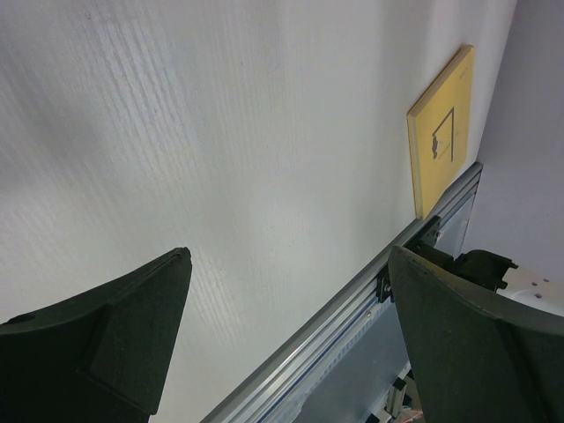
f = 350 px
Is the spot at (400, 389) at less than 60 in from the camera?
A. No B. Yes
B.
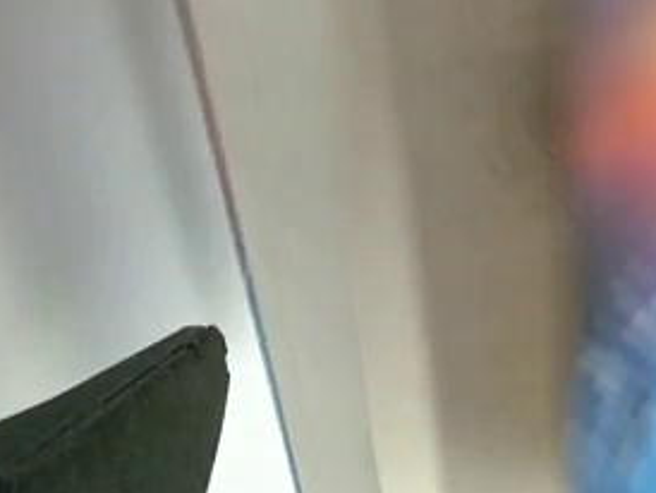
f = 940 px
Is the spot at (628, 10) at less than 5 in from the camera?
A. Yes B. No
B.
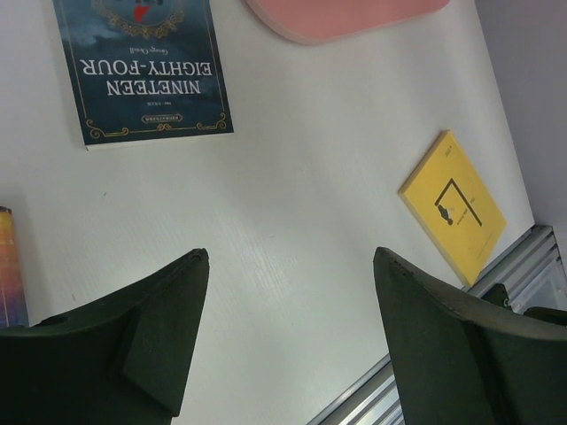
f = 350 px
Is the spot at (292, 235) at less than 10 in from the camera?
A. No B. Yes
A.
